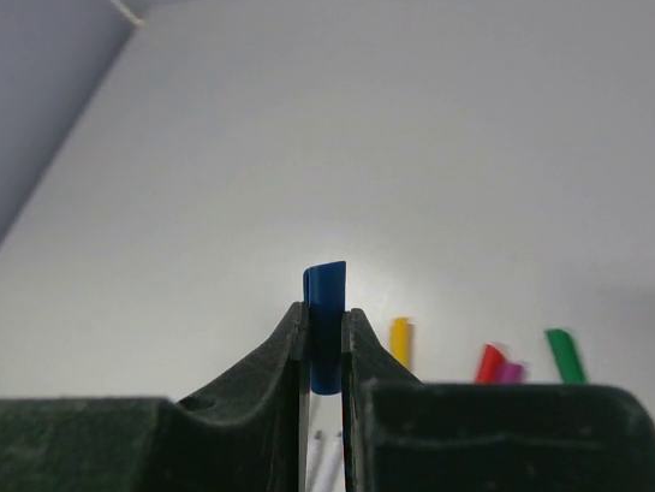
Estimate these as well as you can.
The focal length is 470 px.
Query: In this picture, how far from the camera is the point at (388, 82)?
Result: 46.9 centimeters
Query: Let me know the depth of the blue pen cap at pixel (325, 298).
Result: 14.3 centimeters
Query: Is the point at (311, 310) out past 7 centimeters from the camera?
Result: yes
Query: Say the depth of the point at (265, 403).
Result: 7.3 centimeters
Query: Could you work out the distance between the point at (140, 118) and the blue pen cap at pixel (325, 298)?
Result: 60.5 centimeters
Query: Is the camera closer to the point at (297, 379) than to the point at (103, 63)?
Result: yes
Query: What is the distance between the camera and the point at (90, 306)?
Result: 52.2 centimeters
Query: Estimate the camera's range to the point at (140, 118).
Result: 65.9 centimeters
